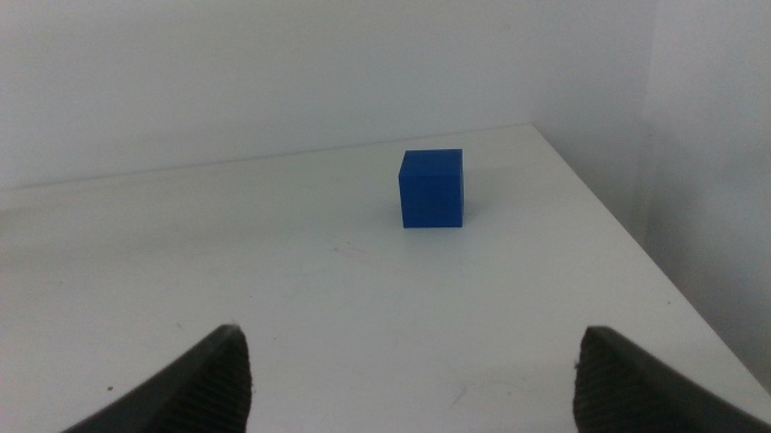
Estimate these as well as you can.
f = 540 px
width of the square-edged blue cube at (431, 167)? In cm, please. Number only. 5.0
